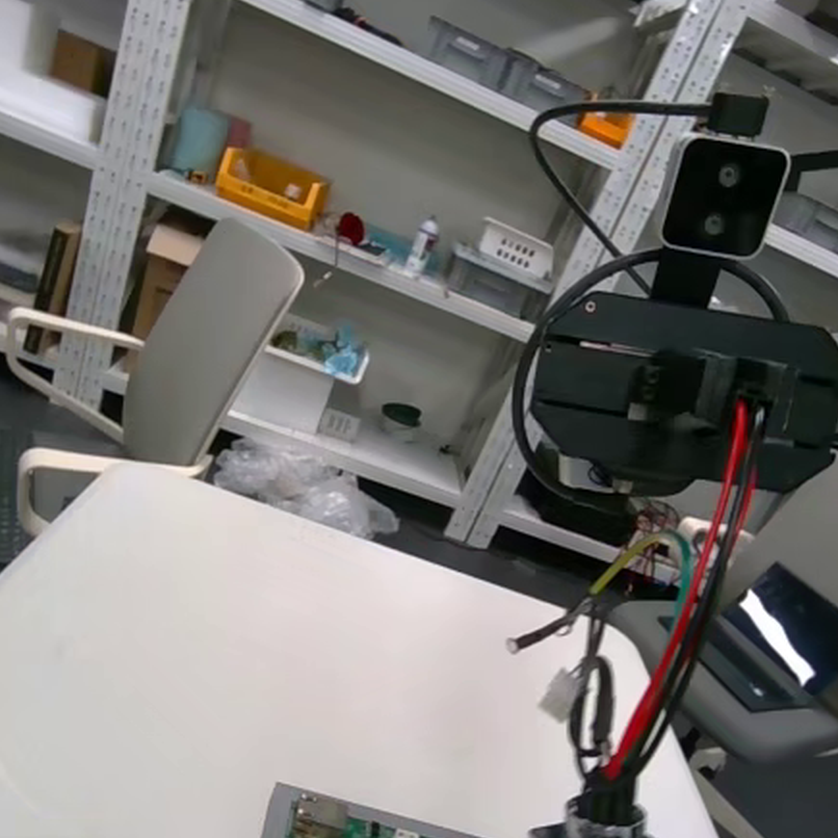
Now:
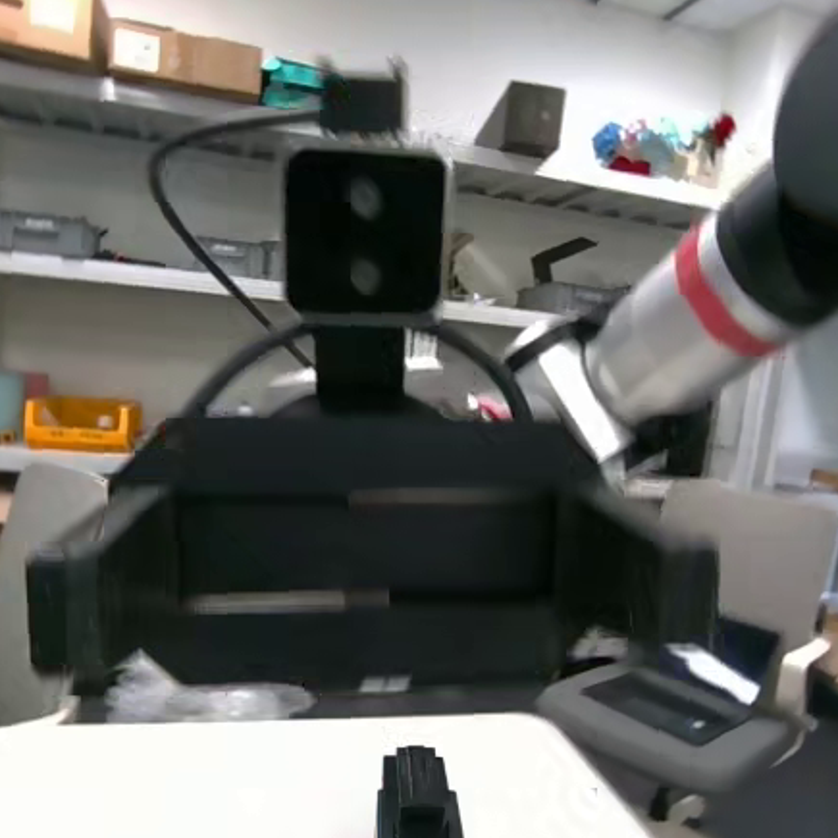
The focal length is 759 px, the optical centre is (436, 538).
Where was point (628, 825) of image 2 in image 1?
[680, 767]
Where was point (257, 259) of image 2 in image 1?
[497, 66]
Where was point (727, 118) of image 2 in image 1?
out of view
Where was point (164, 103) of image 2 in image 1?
out of view
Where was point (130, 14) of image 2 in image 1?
out of view
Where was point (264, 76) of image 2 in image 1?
out of view
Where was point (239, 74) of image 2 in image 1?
out of view
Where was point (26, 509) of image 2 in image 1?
[212, 262]
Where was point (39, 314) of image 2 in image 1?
[262, 58]
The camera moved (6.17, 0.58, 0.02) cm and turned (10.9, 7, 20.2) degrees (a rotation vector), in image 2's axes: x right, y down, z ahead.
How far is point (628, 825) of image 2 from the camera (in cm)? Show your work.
In image 1: (680, 767)
Lens distortion: small
With the camera's turn undone = (680, 767) rotated by (-10.9, -7, -20.2) degrees = (686, 832)
Shift in x = 686 - 628 = 58 px
Pixels from centre = 686 - 436 = 250 px
Depth = (focal length * move right - pixels from centre * move ahead) / shift = (759 * 6.17 - 250 * 0.02) / 58 = (4683.03 - 5) / 58 = 4678.03 / 58 = 80.7 cm
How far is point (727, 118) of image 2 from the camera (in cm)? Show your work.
In image 1: out of view, so can't triangulate
Estimated depth: about 283.3 cm
